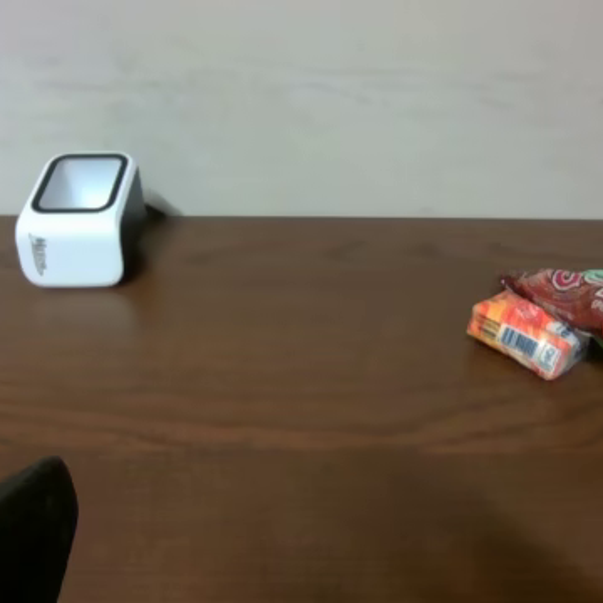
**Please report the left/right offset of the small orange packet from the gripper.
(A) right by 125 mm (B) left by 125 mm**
A

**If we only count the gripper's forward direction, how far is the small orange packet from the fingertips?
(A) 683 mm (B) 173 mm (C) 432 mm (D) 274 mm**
D

